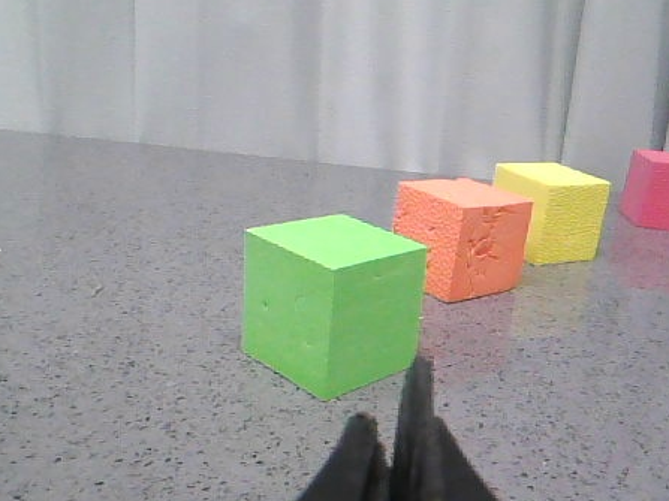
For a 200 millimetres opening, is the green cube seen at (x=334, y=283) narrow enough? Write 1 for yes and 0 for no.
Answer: 1
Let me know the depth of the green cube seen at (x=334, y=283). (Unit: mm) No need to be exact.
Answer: 299 millimetres
